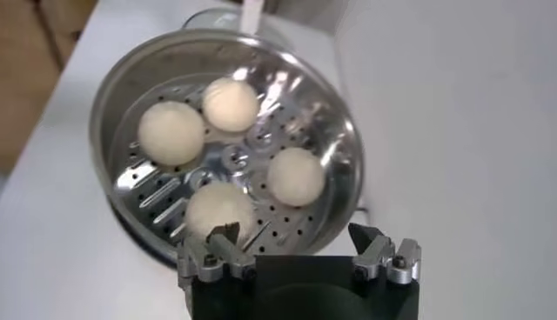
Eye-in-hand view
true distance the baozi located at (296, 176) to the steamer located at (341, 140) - 8.0 cm
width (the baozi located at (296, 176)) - 7.3 cm
